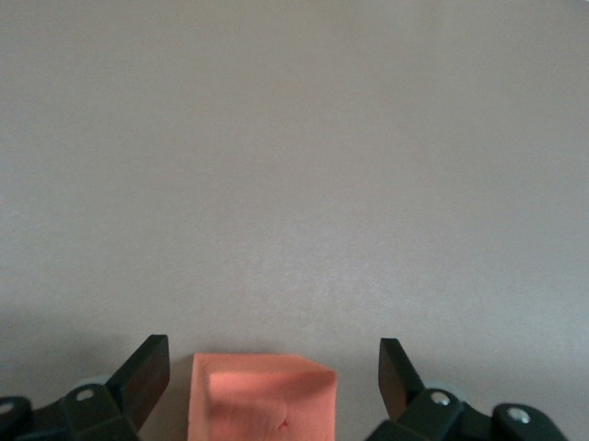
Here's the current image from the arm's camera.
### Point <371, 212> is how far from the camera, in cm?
24.7 centimetres.

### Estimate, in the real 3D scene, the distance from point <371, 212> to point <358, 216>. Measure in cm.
1.1 centimetres.

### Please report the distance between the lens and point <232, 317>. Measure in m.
0.200 metres.

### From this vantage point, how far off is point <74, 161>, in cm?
18.9 centimetres.

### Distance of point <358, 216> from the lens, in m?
0.242 metres.

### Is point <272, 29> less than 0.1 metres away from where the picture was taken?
Nope.

